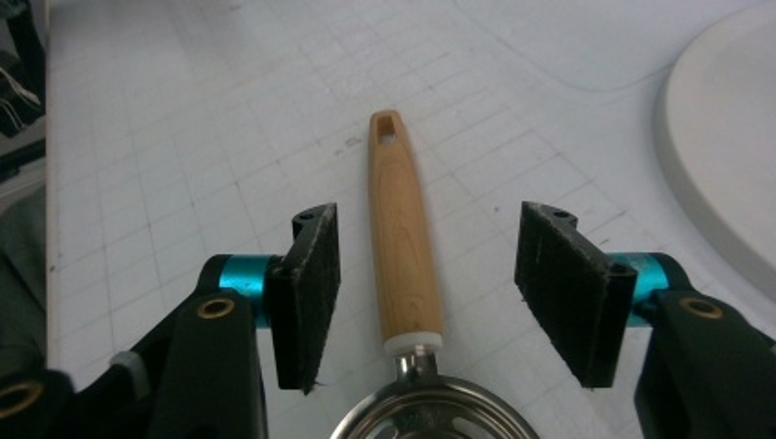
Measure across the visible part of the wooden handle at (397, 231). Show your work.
Physical span ≈ 2.2 cm
Endpoints: (373, 234), (427, 228)
Span in pixels = √((427 - 373)² + (234 - 228)²) = 54 px
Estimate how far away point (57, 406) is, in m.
0.051
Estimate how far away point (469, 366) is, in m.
0.141
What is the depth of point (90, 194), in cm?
22.0
